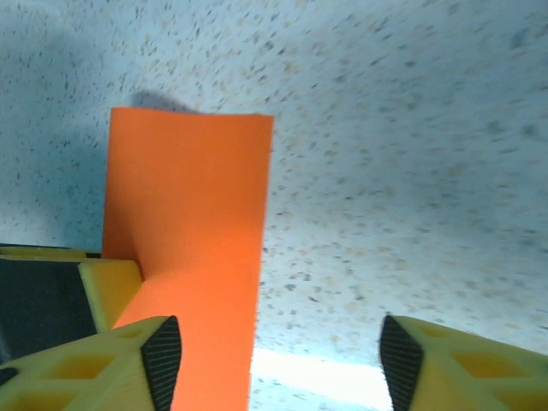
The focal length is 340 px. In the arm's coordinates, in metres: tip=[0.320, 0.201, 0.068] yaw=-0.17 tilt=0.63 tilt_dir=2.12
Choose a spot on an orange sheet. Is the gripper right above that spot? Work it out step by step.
Orange sheet: at (187, 175)
Where the gripper would land: (338, 288)
Offset right in the picture ≈ -0.079 m
Offset up in the picture ≈ 0.052 m
Picture right, in the arm's axes = (cos(yaw), sin(yaw)) = (cos(-0.17), sin(-0.17)) = (0.986, -0.169)
Picture up, in the arm's axes = (-sin(yaw), cos(yaw)) = (0.169, 0.986)
Move = offset right * picture right + offset up * picture up = -0.079 * (0.986, -0.169) + 0.052 * (0.169, 0.986) = (-0.069, 0.065) m
New position = tip + move = (0.320, 0.201) + (-0.069, 0.065) = (0.251, 0.266) m
Distance to move = sqrt((-0.069)^2 + 0.065^2) = 0.095 m
Lined up (within 0.02 m)? 0.095 >= 0.02, so no
